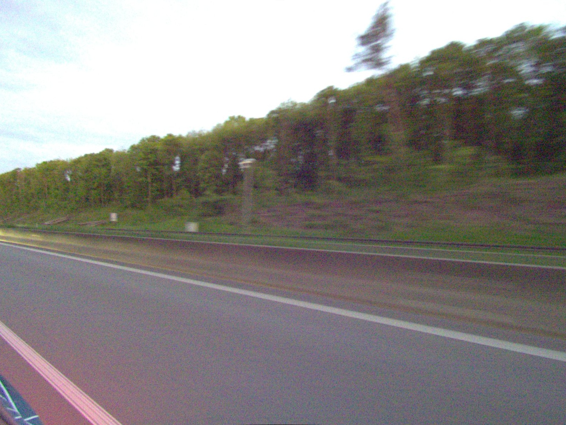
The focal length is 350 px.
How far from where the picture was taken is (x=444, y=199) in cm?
3203

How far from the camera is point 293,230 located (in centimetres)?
3709

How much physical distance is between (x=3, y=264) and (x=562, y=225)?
30.6 m

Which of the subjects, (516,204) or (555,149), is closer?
(516,204)

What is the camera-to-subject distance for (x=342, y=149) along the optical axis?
245 ft

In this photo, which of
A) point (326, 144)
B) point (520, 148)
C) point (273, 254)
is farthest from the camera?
point (326, 144)

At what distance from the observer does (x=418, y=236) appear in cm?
2711

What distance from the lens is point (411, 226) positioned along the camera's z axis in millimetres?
29451

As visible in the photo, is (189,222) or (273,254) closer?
(273,254)

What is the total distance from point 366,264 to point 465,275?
1536 millimetres

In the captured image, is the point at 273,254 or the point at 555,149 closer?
the point at 273,254

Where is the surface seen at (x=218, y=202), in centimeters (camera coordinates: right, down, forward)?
(-906, -133, 4993)

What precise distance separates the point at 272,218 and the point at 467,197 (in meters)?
21.0

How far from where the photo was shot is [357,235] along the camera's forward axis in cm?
3155

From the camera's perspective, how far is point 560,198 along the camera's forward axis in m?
26.1

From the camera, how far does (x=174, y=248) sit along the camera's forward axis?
1003cm

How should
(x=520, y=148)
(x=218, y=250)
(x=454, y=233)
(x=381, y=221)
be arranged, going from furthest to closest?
(x=520, y=148) > (x=381, y=221) > (x=454, y=233) > (x=218, y=250)

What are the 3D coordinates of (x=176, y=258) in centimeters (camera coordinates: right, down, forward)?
(-299, 124, 990)

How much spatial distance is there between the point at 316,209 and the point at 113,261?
29.0 m

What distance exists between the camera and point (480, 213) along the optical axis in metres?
28.6

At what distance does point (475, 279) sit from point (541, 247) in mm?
18738

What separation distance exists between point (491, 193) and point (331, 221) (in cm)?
1454

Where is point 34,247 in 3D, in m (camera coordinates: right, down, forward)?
(-12.95, 1.77, 18.40)
